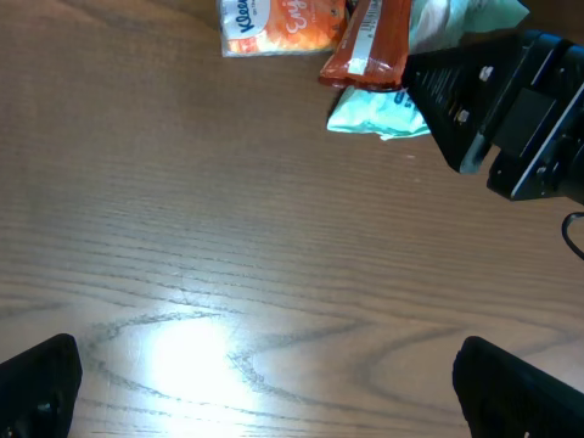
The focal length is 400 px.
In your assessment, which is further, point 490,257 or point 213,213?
point 490,257

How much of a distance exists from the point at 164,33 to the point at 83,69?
0.055m

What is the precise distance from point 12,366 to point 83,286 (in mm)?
206

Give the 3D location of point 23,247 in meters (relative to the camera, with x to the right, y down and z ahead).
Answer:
(-0.176, 0.019, 0.246)

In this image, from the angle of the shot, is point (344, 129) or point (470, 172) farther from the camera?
point (344, 129)

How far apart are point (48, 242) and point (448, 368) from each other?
319 mm

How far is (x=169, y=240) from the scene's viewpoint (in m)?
0.265

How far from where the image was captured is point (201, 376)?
11.38 inches

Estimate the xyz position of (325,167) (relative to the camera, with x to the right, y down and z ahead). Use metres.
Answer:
(0.023, -0.036, 0.277)

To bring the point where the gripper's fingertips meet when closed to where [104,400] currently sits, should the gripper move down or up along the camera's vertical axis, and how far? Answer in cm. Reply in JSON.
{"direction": "down", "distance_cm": 9.9}

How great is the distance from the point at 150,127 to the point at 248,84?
69 mm

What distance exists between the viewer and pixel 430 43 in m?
0.235

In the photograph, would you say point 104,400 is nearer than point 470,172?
No

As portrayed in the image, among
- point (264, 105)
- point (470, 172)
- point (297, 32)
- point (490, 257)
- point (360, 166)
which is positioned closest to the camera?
point (470, 172)

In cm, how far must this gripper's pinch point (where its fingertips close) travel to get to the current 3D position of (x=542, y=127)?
14.9

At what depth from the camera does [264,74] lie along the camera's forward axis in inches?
10.10

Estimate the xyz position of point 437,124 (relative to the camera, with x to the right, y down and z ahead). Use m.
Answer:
(0.076, -0.049, 0.212)

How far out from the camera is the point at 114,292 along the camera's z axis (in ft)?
0.866

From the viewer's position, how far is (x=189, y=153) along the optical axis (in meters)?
0.257

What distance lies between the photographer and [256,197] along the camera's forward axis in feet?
0.891

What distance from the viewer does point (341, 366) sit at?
0.311m

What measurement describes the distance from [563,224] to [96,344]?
36.4cm

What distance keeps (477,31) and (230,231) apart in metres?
0.199

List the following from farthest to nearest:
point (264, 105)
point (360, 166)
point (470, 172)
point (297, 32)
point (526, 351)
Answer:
point (526, 351) → point (360, 166) → point (264, 105) → point (297, 32) → point (470, 172)

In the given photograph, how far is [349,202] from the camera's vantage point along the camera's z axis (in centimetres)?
28.6

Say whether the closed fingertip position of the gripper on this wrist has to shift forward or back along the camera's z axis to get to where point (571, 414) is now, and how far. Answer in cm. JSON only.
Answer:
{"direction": "back", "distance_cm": 3.0}

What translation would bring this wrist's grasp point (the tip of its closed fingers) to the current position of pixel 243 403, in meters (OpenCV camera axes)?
(-0.030, 0.108, 0.205)
